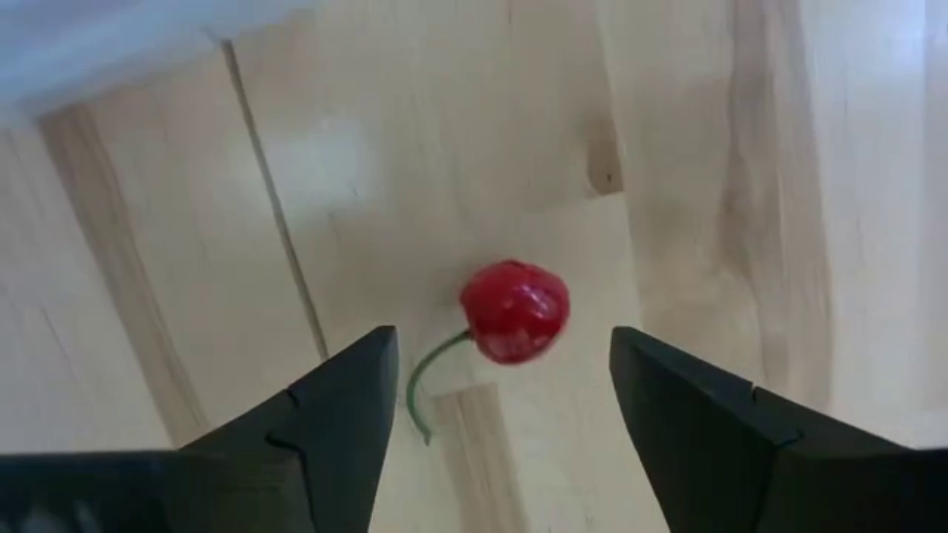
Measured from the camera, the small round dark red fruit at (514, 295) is 12 centimetres away.
